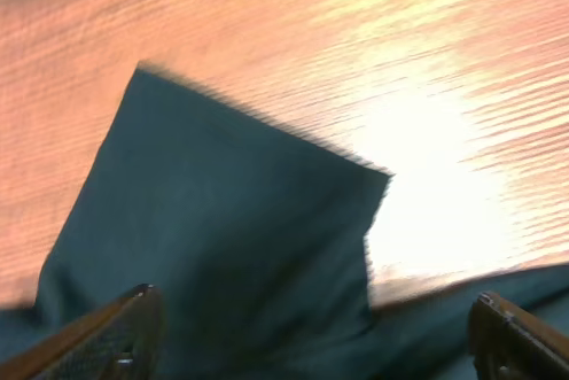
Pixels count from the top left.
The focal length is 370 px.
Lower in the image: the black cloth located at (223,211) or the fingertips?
the fingertips
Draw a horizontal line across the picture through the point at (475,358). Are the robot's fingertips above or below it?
above
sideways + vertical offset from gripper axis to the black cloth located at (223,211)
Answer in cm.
5cm to the left and 3cm down
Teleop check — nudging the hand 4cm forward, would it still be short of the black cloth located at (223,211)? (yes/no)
yes
